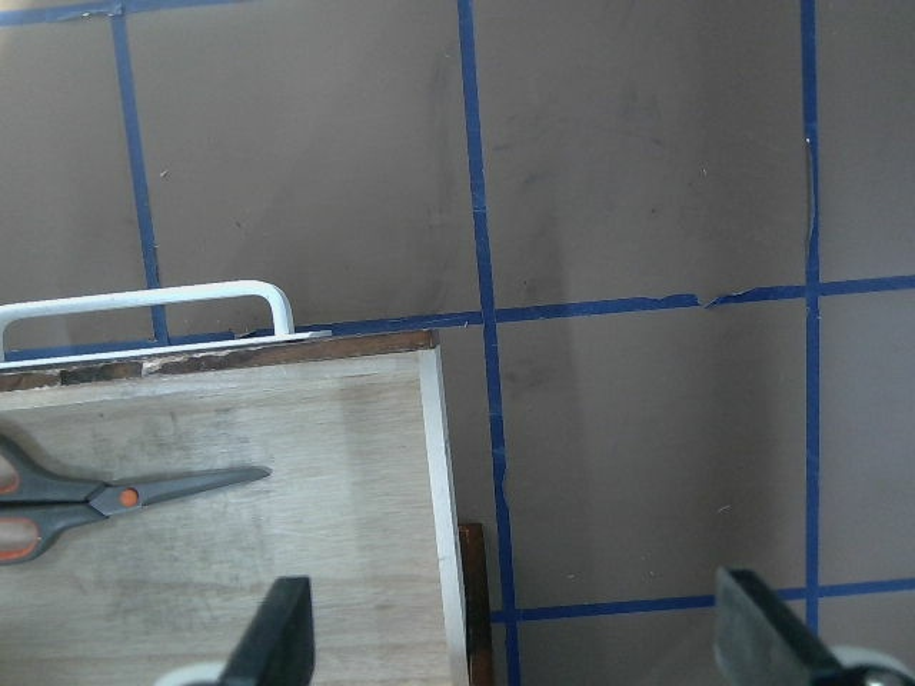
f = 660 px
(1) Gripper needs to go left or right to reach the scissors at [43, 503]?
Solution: left
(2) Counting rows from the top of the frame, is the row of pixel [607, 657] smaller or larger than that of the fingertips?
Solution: larger
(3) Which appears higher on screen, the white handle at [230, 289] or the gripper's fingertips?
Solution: the white handle at [230, 289]
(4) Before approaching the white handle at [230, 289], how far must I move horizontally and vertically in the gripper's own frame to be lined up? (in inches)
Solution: left by 5.3 in, then up by 2.6 in
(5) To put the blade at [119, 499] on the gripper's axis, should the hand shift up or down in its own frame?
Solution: down
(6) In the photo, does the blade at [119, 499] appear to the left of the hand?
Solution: yes
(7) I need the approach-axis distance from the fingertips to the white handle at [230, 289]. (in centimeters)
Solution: 19.3 cm
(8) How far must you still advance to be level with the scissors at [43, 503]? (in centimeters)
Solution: 21.4 cm
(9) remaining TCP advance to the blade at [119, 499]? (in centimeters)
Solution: 21.5 cm
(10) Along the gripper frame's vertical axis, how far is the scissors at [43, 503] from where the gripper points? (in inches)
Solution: down by 2.2 in
